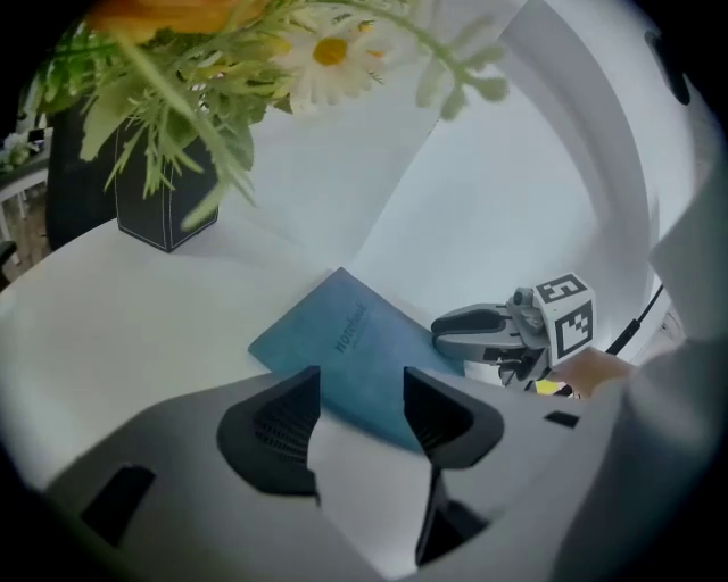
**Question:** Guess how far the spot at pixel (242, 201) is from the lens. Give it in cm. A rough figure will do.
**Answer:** 22

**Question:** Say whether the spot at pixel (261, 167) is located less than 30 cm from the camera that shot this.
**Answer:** yes

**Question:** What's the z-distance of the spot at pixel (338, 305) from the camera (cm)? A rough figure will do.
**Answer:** 19

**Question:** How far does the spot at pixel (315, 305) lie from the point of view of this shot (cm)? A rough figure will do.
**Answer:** 17

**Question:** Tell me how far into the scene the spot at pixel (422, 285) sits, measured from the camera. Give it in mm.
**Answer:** 315

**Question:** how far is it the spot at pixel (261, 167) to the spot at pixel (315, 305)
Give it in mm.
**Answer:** 214

